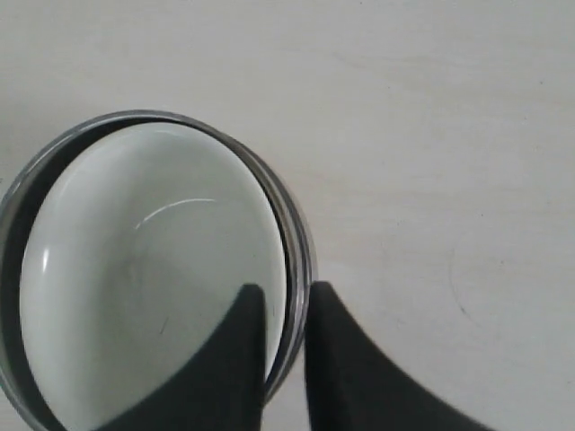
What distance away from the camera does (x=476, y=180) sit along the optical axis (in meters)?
0.222

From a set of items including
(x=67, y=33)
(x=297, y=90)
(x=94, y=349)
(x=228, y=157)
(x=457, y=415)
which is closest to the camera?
(x=457, y=415)

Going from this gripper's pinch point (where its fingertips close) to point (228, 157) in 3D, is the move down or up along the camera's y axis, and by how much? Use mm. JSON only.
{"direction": "up", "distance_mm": 47}

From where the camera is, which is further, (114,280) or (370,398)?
(114,280)

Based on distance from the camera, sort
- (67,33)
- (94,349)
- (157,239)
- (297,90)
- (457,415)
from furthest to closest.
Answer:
(67,33), (297,90), (157,239), (94,349), (457,415)

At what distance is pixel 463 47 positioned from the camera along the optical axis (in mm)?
232

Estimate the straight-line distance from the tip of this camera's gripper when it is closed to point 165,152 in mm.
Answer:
96

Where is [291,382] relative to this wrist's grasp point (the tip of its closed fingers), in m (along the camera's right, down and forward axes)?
(0.003, 0.065, 0.112)

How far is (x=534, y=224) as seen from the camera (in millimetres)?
213

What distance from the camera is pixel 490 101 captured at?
0.225 meters

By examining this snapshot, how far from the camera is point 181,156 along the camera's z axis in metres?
0.184

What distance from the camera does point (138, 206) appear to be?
0.703ft

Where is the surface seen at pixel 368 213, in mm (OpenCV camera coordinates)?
(43, 8, 233)

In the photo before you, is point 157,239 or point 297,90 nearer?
point 157,239

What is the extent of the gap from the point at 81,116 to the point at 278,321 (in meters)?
0.210

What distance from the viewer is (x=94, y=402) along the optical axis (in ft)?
0.604

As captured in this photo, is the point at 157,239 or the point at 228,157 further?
the point at 157,239

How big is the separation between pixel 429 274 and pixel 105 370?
0.158 metres

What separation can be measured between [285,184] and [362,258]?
58 millimetres

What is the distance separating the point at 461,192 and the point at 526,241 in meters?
0.037

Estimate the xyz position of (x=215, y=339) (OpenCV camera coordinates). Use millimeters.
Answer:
(-14, 28, 86)

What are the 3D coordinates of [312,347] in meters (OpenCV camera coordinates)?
(0.006, 0.034, 0.099)

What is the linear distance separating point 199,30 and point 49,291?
0.170 m

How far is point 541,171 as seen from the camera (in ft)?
0.707

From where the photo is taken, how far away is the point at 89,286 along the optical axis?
212mm

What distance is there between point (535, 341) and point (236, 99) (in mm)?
198

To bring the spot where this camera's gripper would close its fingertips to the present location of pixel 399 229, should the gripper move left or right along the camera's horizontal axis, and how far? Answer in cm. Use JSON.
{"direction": "right", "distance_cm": 5.9}
